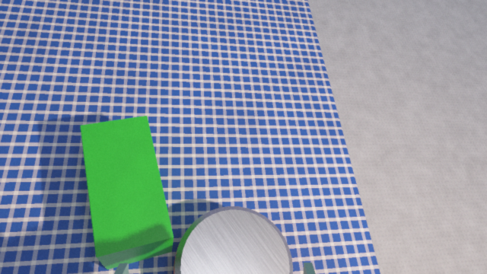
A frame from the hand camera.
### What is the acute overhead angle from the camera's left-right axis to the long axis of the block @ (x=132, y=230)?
72°.

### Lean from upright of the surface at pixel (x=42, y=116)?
90°.

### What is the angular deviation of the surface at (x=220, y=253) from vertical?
90°.

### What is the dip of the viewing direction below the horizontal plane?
59°.

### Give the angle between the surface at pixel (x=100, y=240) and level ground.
0°.

